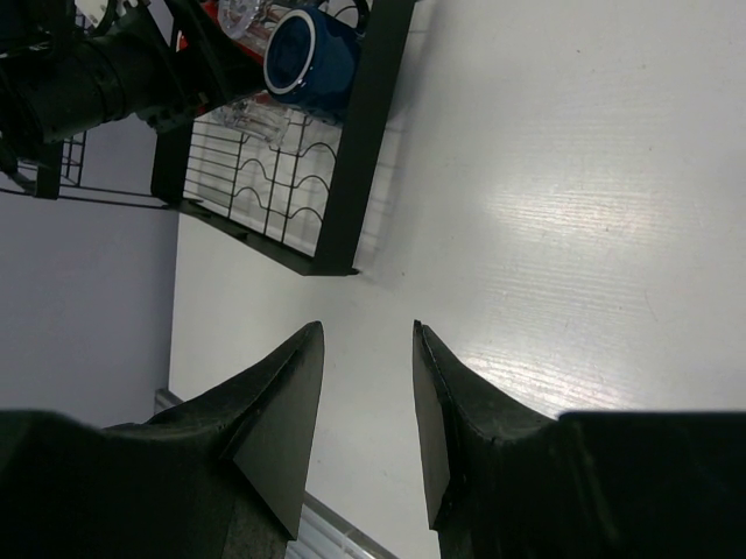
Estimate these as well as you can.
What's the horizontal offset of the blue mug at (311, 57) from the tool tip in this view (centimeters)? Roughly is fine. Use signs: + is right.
-5
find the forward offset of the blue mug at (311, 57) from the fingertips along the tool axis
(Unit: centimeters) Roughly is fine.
29
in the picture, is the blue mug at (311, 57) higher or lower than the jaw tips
higher
